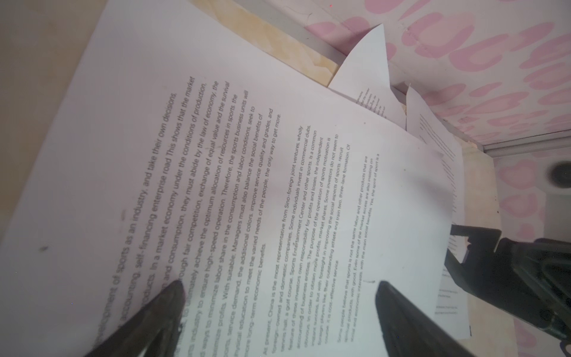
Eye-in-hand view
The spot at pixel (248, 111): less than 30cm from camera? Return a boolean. true
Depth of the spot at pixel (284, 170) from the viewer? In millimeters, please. 142mm
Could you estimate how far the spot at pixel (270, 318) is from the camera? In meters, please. 0.125m
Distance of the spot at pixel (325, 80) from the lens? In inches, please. 7.0in
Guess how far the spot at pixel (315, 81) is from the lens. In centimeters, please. 17.1cm
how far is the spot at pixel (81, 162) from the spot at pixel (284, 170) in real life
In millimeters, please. 105mm
